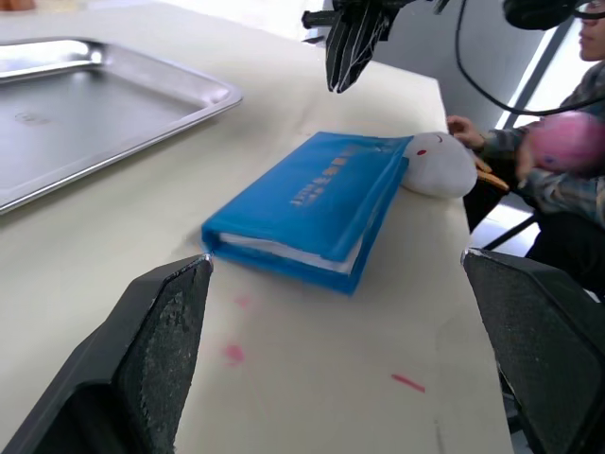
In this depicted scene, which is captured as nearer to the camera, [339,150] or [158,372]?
[158,372]

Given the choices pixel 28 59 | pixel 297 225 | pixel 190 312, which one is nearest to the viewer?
pixel 190 312

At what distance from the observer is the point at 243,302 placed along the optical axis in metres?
0.188

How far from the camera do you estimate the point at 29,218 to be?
0.665 feet

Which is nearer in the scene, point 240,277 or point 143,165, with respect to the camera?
point 240,277

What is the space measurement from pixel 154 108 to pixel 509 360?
1.183 feet

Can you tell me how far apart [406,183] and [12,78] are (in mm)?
378

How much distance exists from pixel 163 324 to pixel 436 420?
0.133m

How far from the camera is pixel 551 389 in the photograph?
67mm

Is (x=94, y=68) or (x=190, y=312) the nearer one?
(x=190, y=312)

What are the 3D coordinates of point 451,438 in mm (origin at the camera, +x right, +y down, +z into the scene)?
(60, 86, 149)

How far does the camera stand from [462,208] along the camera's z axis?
0.308 meters

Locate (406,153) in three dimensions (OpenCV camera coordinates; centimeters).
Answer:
(8.3, -5.9, 30.2)

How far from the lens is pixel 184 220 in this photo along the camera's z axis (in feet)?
0.748

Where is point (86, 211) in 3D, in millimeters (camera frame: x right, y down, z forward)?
(-128, -9, 217)

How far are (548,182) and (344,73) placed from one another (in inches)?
30.57

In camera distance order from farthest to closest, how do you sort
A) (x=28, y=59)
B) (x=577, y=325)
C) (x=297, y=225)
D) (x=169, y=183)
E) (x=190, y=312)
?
(x=28, y=59) → (x=169, y=183) → (x=297, y=225) → (x=190, y=312) → (x=577, y=325)

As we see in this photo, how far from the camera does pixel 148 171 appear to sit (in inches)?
10.31

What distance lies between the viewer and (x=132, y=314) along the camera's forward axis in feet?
0.217

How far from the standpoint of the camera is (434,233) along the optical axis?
27.3 centimetres

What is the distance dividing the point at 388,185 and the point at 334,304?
3.75 inches

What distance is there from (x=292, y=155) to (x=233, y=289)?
12.5cm

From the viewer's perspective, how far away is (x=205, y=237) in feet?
0.655
